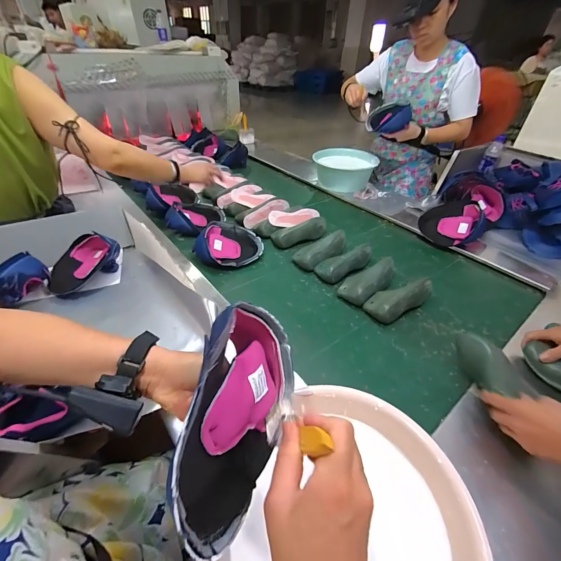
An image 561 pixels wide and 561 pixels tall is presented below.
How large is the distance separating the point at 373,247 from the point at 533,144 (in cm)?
101.6

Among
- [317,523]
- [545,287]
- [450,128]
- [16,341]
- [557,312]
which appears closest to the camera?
[317,523]

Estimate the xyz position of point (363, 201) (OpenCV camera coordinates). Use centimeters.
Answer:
(38.4, -36.2, 135.3)

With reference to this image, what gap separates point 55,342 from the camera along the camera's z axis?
31.6 cm

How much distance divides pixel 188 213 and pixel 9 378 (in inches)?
34.94

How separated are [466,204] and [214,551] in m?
1.214

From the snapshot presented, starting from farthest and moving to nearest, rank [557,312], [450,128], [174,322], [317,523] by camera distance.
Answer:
[450,128], [557,312], [174,322], [317,523]

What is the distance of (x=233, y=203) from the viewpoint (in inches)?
47.96

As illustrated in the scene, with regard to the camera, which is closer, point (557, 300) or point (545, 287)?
point (545, 287)

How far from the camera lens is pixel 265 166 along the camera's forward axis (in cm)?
172.4

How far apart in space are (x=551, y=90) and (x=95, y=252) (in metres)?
1.918

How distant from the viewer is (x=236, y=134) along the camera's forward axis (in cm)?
212.0

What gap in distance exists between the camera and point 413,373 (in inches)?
25.93

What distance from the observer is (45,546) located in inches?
8.99

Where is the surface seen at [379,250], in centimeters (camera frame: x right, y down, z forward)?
(36.6, -11.1, 108.1)

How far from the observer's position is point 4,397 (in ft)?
1.451

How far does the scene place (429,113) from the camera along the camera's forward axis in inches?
52.79

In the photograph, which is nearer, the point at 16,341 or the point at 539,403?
the point at 16,341

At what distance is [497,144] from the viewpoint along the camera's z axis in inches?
55.78

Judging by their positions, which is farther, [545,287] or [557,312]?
[557,312]

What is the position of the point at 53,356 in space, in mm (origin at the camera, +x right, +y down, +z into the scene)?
(-245, 82, 317)

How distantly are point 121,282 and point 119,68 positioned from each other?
1.486 metres

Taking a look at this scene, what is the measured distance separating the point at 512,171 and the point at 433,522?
4.495 ft
